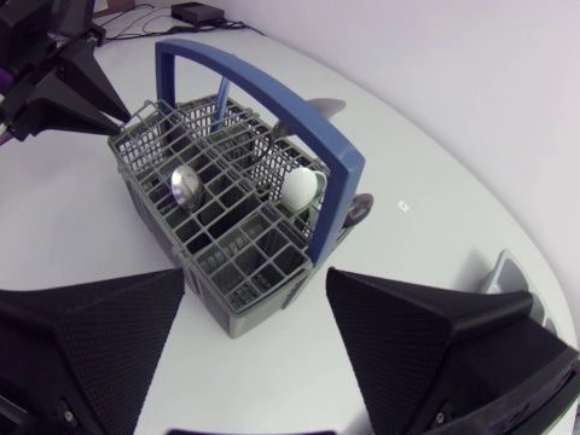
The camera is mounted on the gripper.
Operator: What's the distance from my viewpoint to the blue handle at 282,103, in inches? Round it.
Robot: 5
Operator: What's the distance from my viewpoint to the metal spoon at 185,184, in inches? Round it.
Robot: 7
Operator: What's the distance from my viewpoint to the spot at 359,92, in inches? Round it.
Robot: 24
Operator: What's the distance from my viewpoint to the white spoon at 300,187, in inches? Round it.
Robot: 8
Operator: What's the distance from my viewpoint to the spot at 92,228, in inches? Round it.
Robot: 11
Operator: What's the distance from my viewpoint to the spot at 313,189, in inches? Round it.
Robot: 8
